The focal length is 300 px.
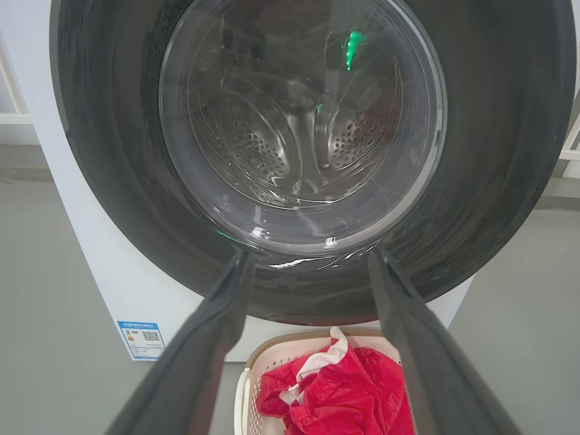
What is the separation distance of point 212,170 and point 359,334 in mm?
361

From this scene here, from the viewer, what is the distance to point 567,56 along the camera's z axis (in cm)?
20.9

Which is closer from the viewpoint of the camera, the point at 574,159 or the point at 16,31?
the point at 16,31

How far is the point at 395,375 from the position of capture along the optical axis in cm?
46.0

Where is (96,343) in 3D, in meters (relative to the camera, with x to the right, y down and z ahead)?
(-0.403, 0.265, 0.640)

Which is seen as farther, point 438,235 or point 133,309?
point 133,309

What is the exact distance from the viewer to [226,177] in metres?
0.41

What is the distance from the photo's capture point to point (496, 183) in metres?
0.29

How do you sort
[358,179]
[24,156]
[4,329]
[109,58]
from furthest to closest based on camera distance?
[24,156]
[4,329]
[358,179]
[109,58]

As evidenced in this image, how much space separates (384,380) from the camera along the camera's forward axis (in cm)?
46.9

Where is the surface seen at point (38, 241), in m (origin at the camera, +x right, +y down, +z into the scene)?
(-0.733, 0.072, 0.890)

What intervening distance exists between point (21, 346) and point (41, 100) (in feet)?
1.91

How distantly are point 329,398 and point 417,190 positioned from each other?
33.1 centimetres

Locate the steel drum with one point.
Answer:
(263, 151)

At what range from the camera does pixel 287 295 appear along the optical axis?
1.359 feet

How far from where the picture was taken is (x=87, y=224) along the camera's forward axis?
1.341ft

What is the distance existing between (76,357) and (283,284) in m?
0.51

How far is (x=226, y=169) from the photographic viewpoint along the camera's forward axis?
1.339 ft
